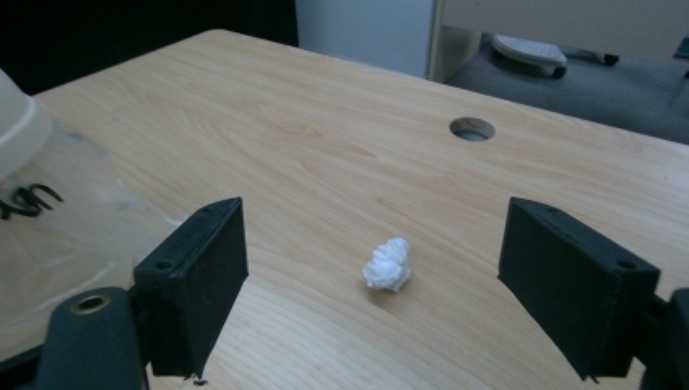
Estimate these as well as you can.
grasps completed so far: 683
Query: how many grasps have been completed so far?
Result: 683 grasps
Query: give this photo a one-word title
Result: tabletop
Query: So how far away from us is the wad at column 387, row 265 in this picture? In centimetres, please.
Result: 23.2
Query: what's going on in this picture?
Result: a gripper with two dark jaws is open over a light wooden desk with a small crumpled white wad between them, and a clear container with black writing sits on the left.
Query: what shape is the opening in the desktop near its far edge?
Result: it's a round hole that looks oval from this angle.
